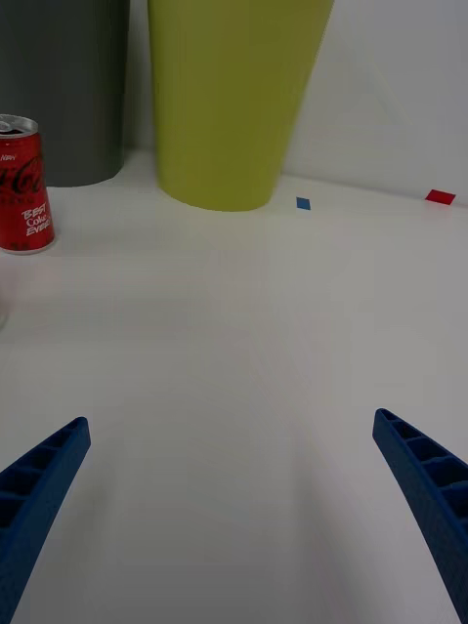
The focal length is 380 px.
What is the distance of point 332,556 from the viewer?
0.637 ft

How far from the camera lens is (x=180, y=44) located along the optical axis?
0.36m

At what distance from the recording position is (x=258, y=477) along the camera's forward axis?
8.69 inches

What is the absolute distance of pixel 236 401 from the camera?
0.850 ft

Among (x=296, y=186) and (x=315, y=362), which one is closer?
(x=315, y=362)

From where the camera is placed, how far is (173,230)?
0.42 m

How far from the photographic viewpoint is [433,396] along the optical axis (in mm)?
292

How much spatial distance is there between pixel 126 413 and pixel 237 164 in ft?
1.03

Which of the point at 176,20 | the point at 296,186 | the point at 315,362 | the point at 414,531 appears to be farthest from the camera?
the point at 296,186

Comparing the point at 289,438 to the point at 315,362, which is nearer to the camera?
the point at 289,438

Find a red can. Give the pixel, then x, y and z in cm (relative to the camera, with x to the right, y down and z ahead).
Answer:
(22, 185), at (-17.1, -10.3, 30.7)

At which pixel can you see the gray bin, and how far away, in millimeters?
(60, 88), 382 millimeters

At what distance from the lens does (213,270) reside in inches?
14.78

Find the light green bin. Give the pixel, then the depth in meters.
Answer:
(234,98), 0.388 meters

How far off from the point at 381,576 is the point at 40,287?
306mm

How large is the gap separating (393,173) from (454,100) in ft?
0.39

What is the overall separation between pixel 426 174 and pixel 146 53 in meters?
0.45

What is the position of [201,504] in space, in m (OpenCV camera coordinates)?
(-0.017, 0.103, 0.204)

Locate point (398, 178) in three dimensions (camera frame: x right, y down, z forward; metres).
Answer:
(0.263, -0.214, 0.611)

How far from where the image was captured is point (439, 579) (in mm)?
194
